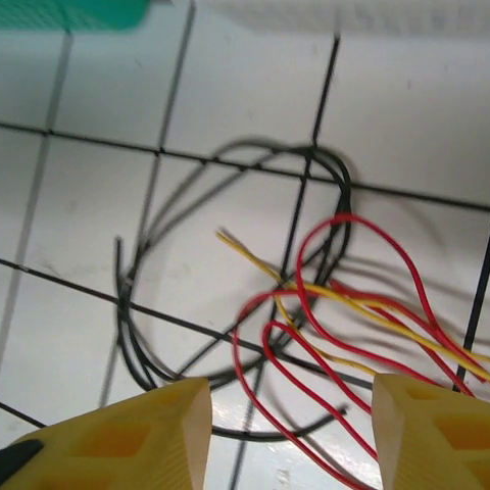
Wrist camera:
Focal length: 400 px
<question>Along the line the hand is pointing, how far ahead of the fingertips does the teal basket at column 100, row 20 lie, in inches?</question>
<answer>8.4 inches</answer>
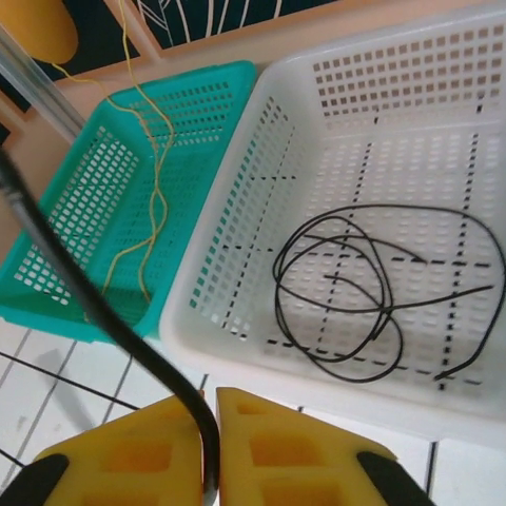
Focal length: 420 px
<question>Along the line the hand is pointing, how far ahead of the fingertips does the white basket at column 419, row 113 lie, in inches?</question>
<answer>14.9 inches</answer>
